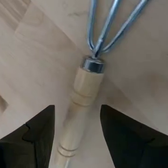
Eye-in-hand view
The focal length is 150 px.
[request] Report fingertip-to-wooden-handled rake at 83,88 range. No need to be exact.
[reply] 0.02 meters
